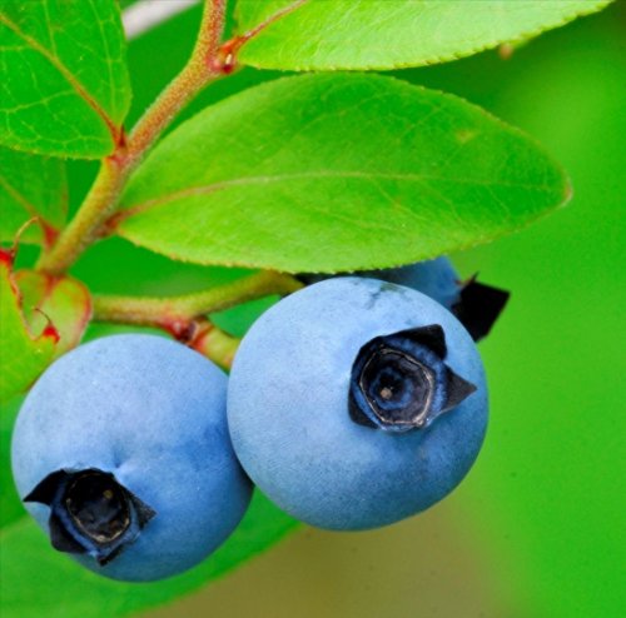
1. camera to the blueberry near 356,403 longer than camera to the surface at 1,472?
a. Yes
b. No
b. No
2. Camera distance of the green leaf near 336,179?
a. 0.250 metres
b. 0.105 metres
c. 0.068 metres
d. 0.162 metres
b. 0.105 metres
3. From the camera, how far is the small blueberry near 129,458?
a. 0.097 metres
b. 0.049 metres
a. 0.097 metres
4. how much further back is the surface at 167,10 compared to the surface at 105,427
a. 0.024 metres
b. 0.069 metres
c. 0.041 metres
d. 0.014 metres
c. 0.041 metres
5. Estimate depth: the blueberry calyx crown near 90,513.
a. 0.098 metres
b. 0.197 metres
a. 0.098 metres
